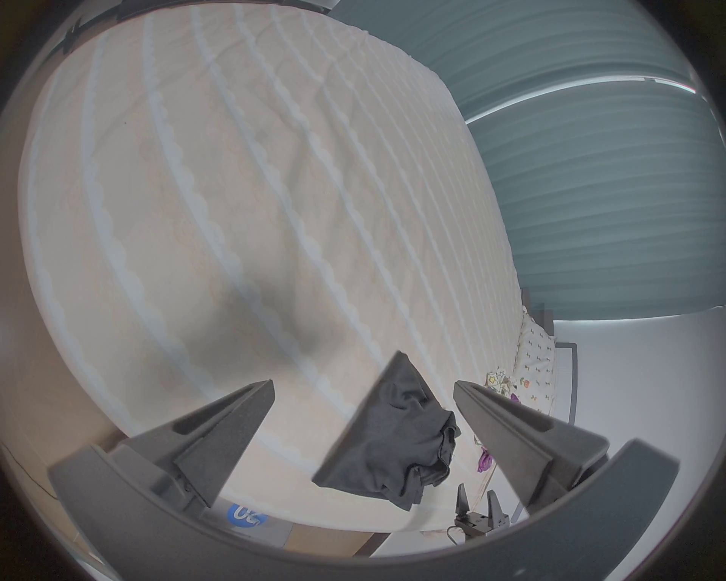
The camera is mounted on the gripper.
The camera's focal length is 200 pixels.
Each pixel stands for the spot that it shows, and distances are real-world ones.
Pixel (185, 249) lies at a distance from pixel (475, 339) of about 60.0 cm.
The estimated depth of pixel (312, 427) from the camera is 17.5 cm.
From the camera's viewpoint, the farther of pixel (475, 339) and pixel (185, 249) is pixel (475, 339).
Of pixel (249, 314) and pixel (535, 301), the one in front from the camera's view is pixel (249, 314).
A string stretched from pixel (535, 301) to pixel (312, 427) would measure 204.9 cm.
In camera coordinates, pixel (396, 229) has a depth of 28.0 cm.
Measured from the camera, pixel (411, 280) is 29.8 cm away.
